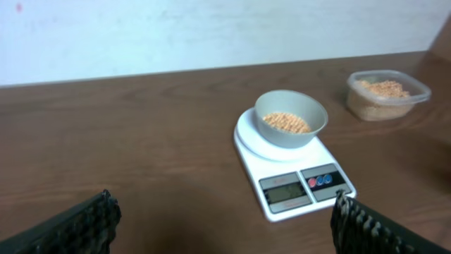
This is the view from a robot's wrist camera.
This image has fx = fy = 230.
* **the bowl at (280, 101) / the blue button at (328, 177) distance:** 6.1 inches
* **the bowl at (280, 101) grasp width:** 4.5 inches
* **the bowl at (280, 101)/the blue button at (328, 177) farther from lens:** the bowl
